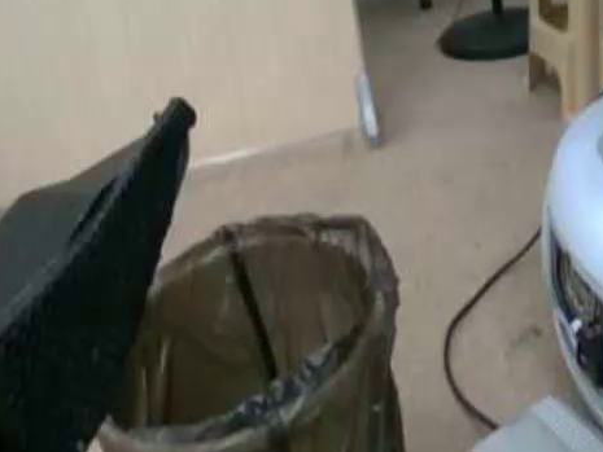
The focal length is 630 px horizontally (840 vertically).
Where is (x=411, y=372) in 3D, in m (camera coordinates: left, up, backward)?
(-0.150, -0.147, -0.847)

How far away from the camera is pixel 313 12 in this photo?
150.9 cm

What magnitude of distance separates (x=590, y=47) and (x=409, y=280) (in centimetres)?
61.1

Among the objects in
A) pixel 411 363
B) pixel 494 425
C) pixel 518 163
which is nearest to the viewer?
pixel 494 425

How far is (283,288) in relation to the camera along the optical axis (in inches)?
25.10

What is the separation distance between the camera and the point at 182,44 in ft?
5.065

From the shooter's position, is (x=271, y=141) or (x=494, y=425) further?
(x=271, y=141)

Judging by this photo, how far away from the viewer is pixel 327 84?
1.558m

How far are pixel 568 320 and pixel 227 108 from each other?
41.22 inches

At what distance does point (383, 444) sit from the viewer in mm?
490

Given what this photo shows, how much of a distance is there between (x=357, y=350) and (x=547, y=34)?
1.151 metres

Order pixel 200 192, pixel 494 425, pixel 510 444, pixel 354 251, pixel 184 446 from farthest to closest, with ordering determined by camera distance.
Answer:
pixel 200 192 > pixel 494 425 > pixel 510 444 > pixel 354 251 > pixel 184 446

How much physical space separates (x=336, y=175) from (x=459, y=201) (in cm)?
32.3

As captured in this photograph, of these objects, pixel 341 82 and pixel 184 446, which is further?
pixel 341 82

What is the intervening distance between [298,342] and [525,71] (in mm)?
1248

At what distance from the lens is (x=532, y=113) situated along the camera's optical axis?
141.9 centimetres

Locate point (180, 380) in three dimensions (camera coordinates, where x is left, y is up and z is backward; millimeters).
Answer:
(108, -107, -629)

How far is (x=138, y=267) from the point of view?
3.98 inches

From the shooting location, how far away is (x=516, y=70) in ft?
5.536

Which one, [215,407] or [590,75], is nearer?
[215,407]

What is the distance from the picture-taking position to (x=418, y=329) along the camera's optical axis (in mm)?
912

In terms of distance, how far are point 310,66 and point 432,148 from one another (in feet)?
1.142

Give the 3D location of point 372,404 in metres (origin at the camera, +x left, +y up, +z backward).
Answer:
(-0.054, -0.097, -0.465)
